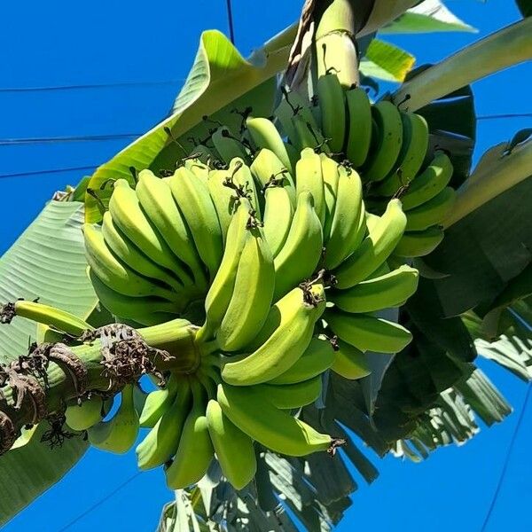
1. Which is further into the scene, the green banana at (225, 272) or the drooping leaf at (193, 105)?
The drooping leaf
